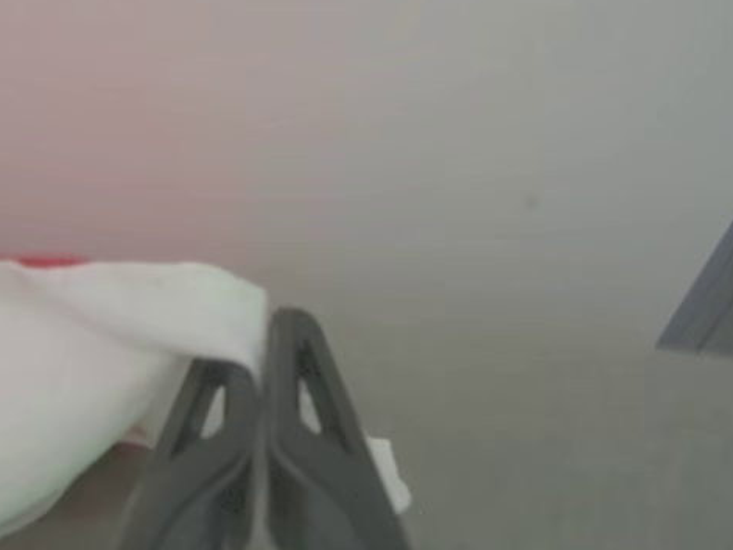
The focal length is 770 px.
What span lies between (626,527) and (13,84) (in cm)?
32.0

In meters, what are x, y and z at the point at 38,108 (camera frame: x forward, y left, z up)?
(0.358, 0.163, 0.082)

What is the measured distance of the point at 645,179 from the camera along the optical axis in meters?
0.434

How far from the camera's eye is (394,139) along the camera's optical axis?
1.291 ft

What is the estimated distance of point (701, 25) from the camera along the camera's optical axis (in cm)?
37.2

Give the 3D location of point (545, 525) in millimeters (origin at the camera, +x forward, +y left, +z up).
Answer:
(289, -60, -86)

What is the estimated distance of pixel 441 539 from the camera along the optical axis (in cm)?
27.7

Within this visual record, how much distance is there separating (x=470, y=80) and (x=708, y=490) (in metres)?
0.197

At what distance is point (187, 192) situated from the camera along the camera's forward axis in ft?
1.324

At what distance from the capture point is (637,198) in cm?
44.4

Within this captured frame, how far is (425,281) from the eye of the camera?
46.5 centimetres

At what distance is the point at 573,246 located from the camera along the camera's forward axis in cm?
46.1

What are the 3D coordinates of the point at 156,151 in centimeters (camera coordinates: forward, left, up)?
(38.4, 10.8, 6.3)

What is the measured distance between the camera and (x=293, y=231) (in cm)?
43.0

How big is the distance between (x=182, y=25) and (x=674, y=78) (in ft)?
0.778
